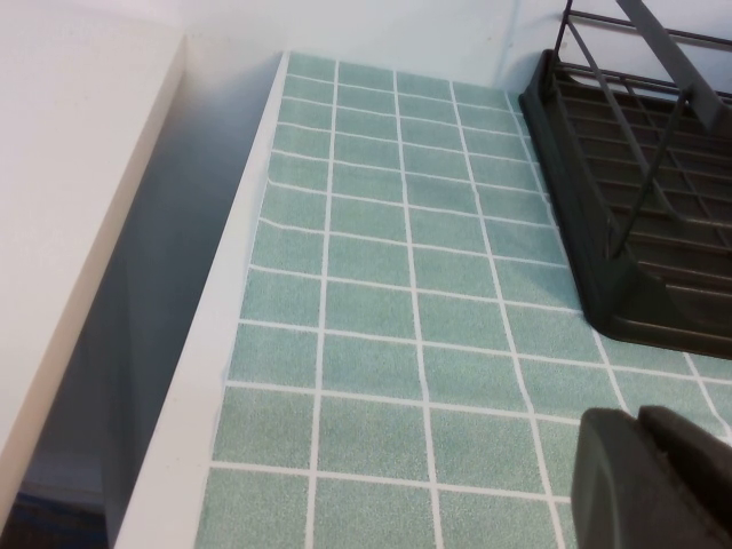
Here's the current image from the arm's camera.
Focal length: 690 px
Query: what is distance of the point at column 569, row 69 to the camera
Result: Roughly 59.8 centimeters from the viewpoint.
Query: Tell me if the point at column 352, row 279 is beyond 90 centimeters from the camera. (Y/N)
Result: N
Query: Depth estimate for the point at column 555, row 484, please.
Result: About 31.2 centimeters.
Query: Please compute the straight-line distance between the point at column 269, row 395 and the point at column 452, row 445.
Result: Close to 8.8 centimeters.
